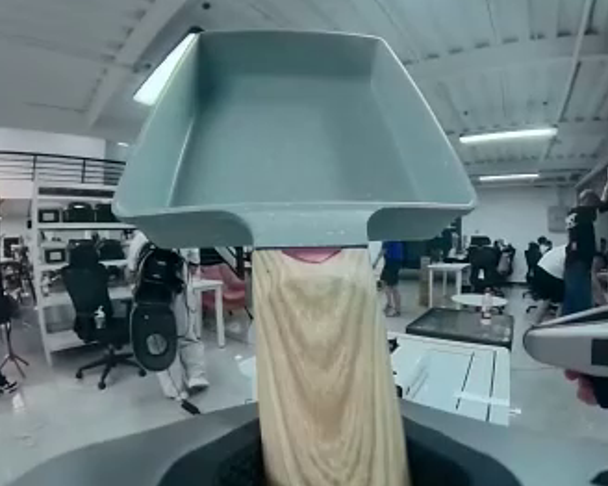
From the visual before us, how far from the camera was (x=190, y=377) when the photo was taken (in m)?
2.058

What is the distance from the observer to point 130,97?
2.870 metres

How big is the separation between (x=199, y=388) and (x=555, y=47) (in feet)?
13.699

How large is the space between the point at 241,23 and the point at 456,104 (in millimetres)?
2659

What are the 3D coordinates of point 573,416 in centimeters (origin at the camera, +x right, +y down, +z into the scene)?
(197.1, 126.1, 129.7)

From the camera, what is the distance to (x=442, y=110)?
3263 millimetres

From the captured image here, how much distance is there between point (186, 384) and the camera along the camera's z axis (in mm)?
2031

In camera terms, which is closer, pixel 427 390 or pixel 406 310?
pixel 427 390

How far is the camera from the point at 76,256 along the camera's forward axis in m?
2.311

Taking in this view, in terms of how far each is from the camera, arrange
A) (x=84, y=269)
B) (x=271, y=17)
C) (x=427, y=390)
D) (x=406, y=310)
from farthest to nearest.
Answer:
(x=406, y=310) > (x=84, y=269) > (x=271, y=17) > (x=427, y=390)

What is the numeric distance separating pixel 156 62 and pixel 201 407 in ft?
10.071

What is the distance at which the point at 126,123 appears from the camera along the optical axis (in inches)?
137.57

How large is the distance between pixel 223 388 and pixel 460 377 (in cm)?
210.3

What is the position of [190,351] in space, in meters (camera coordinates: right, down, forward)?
(-0.919, 0.850, 2.071)

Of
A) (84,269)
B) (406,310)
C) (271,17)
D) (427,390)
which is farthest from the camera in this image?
(406,310)

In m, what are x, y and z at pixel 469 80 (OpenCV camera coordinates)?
(1.720, -1.767, 2.481)

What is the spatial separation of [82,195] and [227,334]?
2.510m

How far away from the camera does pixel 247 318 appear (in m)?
4.327

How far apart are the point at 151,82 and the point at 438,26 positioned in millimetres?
2365

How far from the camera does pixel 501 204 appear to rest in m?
4.761

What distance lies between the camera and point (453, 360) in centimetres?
82.9

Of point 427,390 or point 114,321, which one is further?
point 114,321
